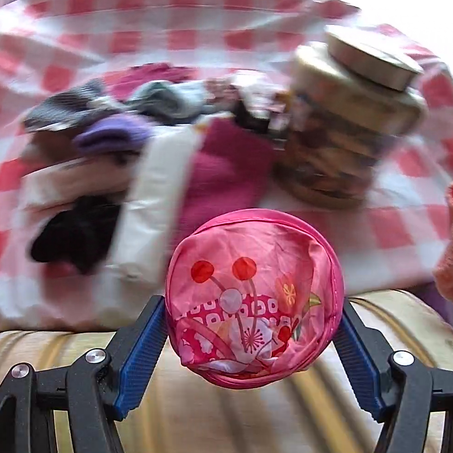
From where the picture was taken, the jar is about twenty-three centimetres away.
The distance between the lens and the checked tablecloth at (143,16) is forty-three centimetres.
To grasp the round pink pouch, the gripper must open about seven centimetres.
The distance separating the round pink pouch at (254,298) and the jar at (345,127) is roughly nineteen centimetres.
